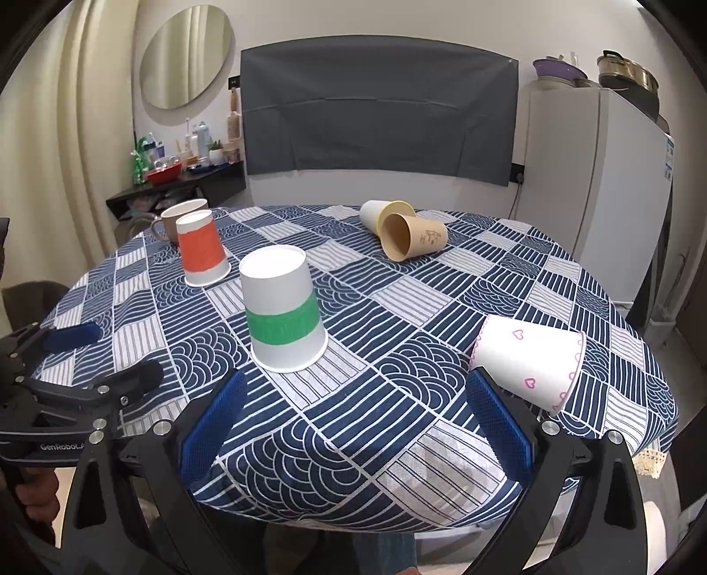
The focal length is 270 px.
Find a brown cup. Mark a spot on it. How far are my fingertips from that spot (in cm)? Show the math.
Where the fingertips would meet: pixel (354, 369), depth ≈ 12.9 cm
Brown cup: pixel (413, 236), depth ≈ 35.3 cm
Forward = object depth - fingertip depth = 35.3 - 12.9 = 22.4 cm
Right of the fingertips ≈ 8.1 cm
Down from the fingertips ≈ -11.4 cm
Straight-line distance = √(forward² + right² + down²) = √(22.4² + 8.1² + (-11.4)²) = 26.4 cm
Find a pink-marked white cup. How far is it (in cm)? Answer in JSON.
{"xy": [536, 362], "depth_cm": 16.4}
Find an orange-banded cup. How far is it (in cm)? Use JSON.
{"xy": [204, 260], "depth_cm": 32.3}
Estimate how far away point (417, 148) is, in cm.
96.5
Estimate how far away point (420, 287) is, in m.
0.340
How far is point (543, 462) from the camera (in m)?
0.049
